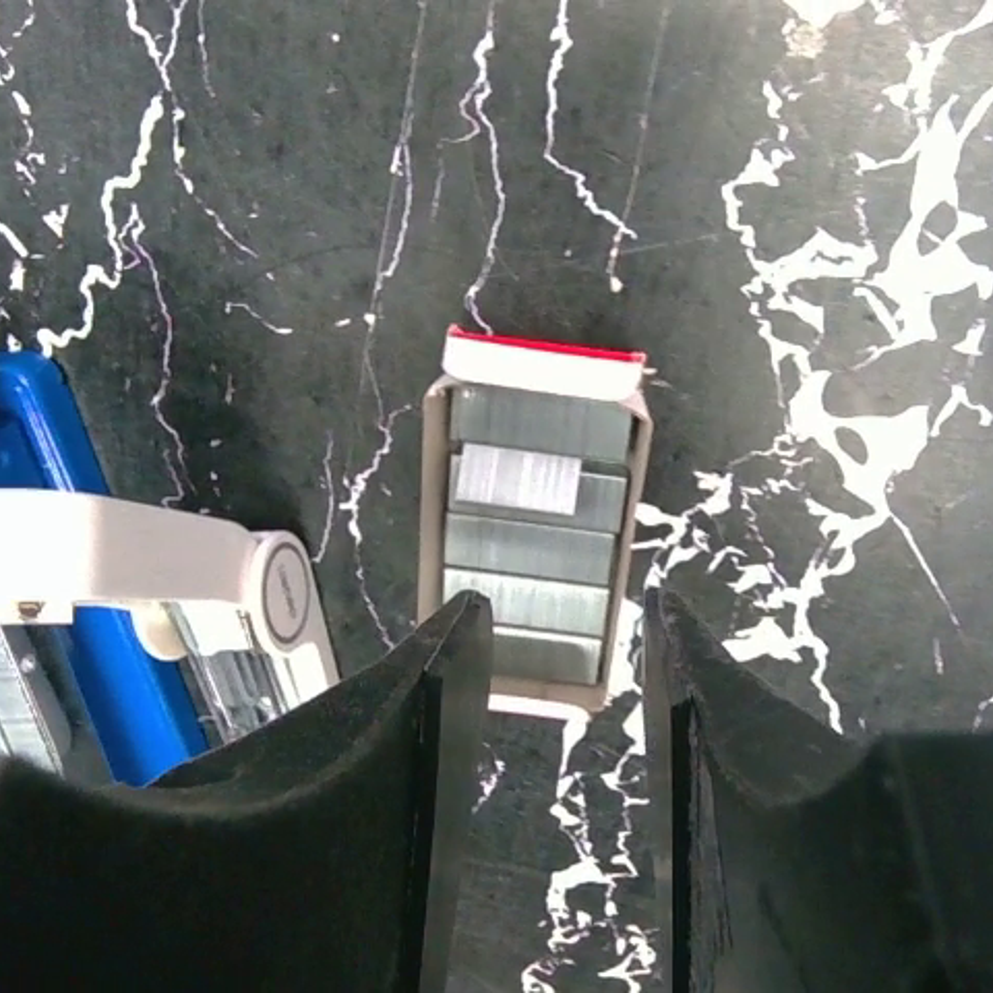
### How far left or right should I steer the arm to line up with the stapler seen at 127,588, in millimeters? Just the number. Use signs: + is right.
-65

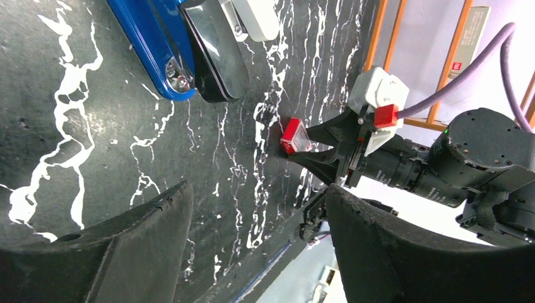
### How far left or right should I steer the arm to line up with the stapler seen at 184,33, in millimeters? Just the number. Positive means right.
-39

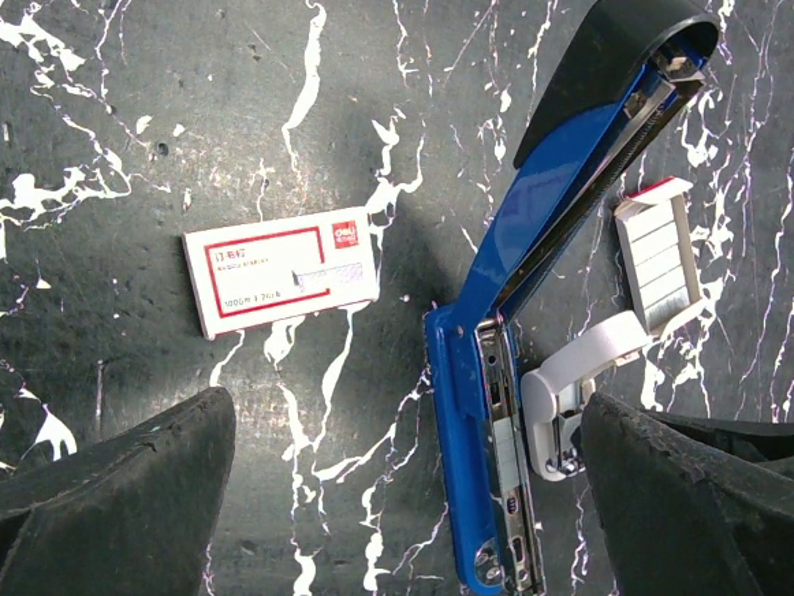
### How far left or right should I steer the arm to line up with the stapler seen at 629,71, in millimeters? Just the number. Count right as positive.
+55

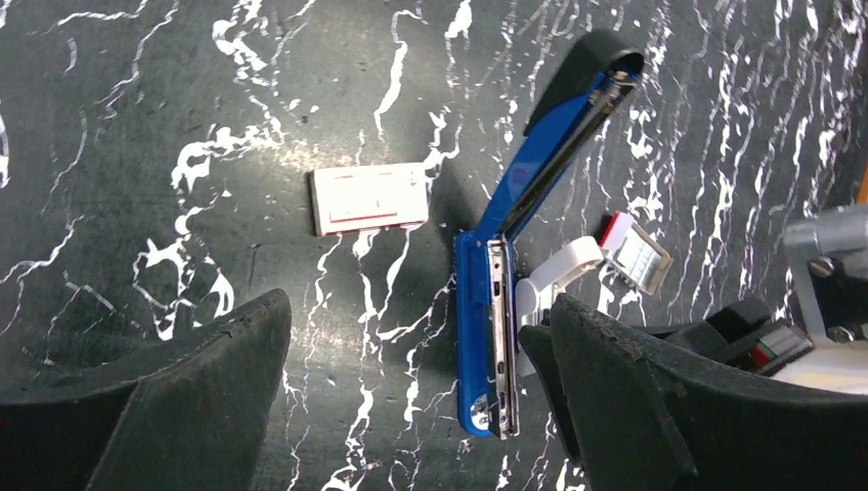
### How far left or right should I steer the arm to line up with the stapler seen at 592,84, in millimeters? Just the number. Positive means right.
+75

